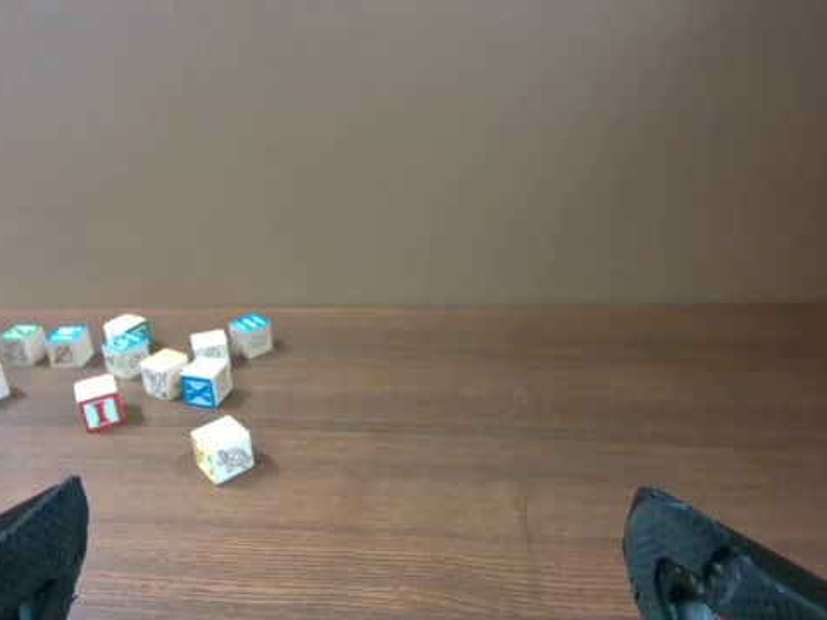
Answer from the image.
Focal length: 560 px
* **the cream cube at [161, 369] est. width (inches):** 1.4
